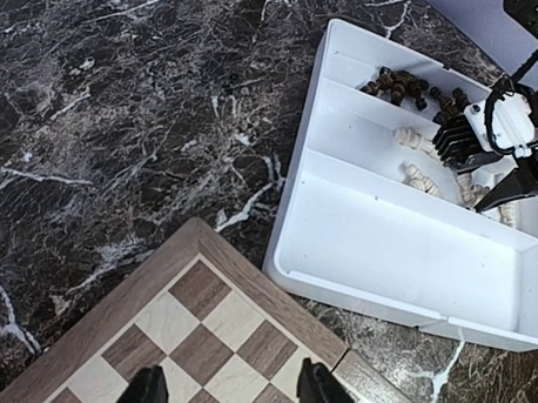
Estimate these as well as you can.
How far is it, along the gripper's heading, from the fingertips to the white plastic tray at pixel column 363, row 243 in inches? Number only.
7.7
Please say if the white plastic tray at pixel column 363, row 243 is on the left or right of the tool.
right
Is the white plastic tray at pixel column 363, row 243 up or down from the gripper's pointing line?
down
